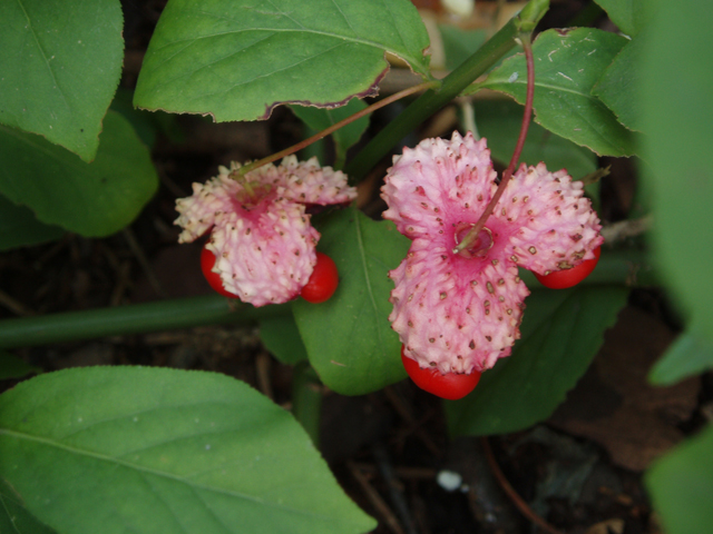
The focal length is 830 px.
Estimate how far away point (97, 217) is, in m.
0.09
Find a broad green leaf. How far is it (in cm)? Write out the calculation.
Pixel: (354, 307)
Edge pixels: (350, 394), (361, 214)
Size in the image = √((361 − 350)² + (394 − 214)²) = 180 px
Actual size ≈ 1.7 cm
Depth = focal length × actual size / size in the image = 830 × 1.7 / 180 = 7.8 cm
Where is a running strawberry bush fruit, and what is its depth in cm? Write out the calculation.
Pixel: (263, 225)
Edge pixels: (212, 267), (339, 171)
Size in the image = √((339 − 212)² + (267 − 171)²) = 159 px
Actual size ≈ 1.3 cm
Depth = focal length × actual size / size in the image = 830 × 1.3 / 159 = 6.8 cm
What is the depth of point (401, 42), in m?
0.07
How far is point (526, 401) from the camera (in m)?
0.10
